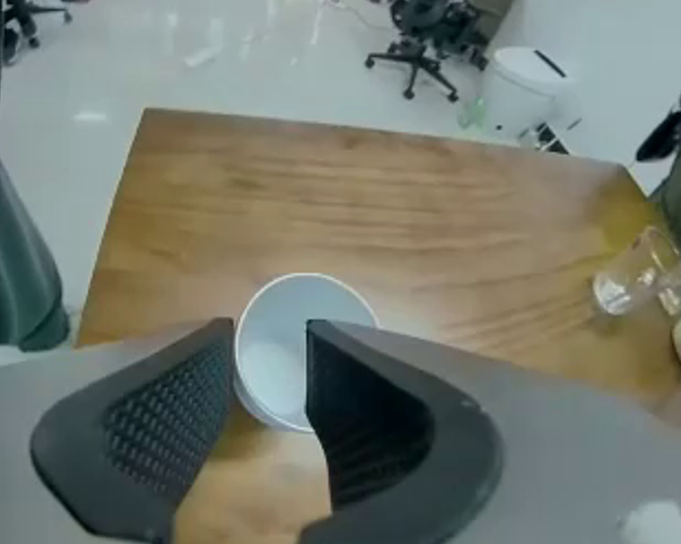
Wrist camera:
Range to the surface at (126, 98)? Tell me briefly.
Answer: Roughly 48.5 in.
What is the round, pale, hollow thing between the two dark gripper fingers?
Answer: It looks like a white cup or similar open container.
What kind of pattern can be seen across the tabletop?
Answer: Streaky brown wood grain
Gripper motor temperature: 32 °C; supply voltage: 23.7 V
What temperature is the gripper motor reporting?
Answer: 32 °C
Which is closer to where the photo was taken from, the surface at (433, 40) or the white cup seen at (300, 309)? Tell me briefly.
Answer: Pretty sure it's the white cup seen at (300, 309).
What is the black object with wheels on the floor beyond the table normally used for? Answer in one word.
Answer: Sitting
